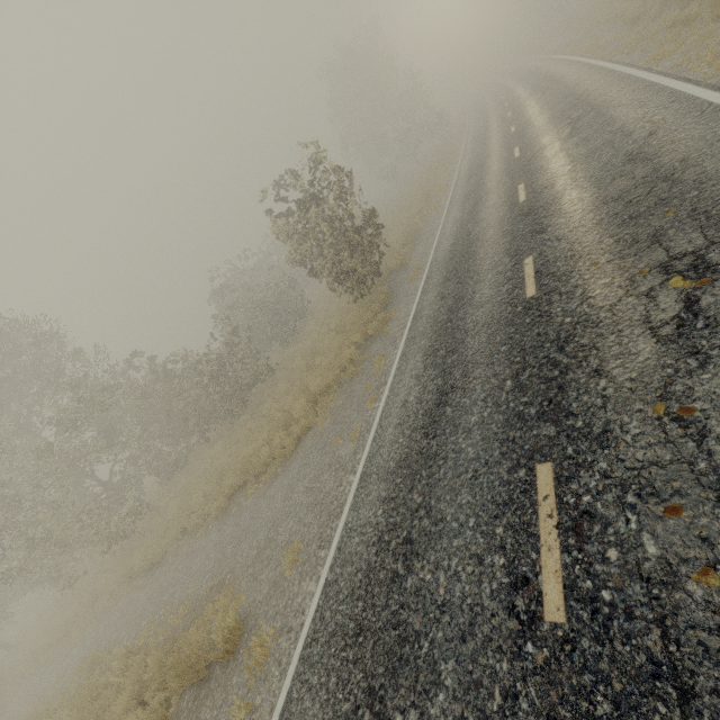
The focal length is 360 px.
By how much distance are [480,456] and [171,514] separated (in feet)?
48.8

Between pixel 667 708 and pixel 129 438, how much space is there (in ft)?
68.5

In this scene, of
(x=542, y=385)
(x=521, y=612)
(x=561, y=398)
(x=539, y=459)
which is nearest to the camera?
(x=521, y=612)

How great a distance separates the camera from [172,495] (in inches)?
704

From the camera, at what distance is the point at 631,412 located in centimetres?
364

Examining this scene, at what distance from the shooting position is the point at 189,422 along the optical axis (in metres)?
19.8

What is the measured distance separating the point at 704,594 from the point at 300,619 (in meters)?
5.06

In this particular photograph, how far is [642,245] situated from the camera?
521 centimetres

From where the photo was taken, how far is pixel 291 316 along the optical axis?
23219 mm

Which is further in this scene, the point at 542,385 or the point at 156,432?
the point at 156,432

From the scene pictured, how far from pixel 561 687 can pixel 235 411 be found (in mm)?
17277

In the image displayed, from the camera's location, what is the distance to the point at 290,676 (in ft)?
15.5

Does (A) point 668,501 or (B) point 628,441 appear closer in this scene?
(A) point 668,501

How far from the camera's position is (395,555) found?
470 centimetres

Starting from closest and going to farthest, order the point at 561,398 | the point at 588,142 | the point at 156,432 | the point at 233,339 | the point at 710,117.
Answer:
1. the point at 561,398
2. the point at 710,117
3. the point at 588,142
4. the point at 233,339
5. the point at 156,432

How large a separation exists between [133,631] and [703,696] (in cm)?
1386

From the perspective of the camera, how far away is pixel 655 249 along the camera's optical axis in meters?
4.98

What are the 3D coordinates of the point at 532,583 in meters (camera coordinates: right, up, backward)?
(1.55, -2.01, -3.23)

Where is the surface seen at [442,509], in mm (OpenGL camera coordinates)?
(1057, -1905, -4602)

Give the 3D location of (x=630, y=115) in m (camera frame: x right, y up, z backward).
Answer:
(6.54, 5.92, -8.70)

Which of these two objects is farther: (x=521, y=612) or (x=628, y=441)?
(x=628, y=441)

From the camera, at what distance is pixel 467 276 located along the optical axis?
9.23 m
